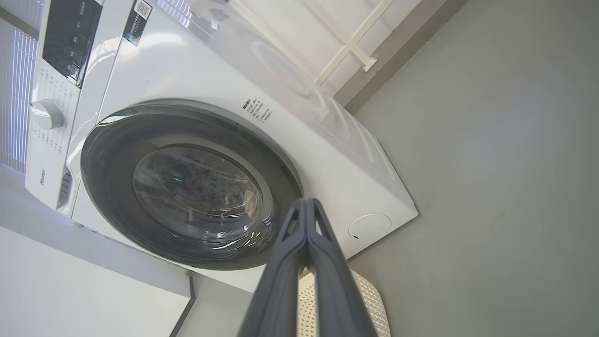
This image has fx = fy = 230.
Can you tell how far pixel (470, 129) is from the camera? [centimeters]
56.7 cm
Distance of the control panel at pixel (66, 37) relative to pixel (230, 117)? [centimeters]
28.1 cm
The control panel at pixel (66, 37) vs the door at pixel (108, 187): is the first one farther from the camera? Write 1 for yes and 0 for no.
0
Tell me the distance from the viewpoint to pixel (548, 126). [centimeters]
42.3 cm
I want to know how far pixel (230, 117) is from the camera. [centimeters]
37.0 cm
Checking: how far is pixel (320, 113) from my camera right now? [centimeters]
50.0 cm
